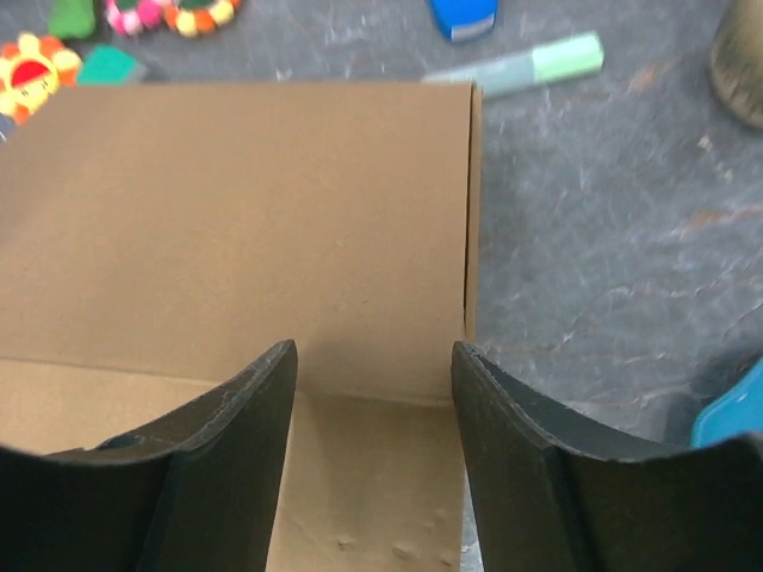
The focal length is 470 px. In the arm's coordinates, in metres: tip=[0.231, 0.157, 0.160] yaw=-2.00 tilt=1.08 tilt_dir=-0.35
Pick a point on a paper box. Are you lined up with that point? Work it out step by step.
Paper box: pixel (188, 227)
Spot straight below the gripper: (379, 355)
Offset right in the picture ≈ -0.084 m
Offset up in the picture ≈ 0.057 m
Picture right, in the arm's axes = (cos(yaw), sin(yaw)) = (cos(-2.00), sin(-2.00)) = (-0.416, -0.909)
Picture up, in the arm's axes = (-sin(yaw), cos(yaw)) = (0.909, -0.416)
Move = offset right × picture right + offset up × picture up = -0.084 × (-0.416, -0.909) + 0.057 × (0.909, -0.416) = (0.087, 0.053) m
Target = tip + move = (0.231, 0.157) + (0.087, 0.053) = (0.318, 0.210) m
Distance to move = √(0.087² + 0.053²) = 0.102 m
Lined up (within 0.02 m)? 0.102 ≥ 0.02, so no
